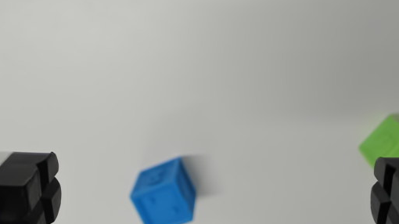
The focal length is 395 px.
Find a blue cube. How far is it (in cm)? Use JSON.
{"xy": [163, 195], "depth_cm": 43.3}
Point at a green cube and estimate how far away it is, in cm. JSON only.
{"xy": [393, 142], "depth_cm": 41.0}
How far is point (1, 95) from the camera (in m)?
0.458
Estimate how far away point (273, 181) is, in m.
0.478
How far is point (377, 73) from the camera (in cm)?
44.5
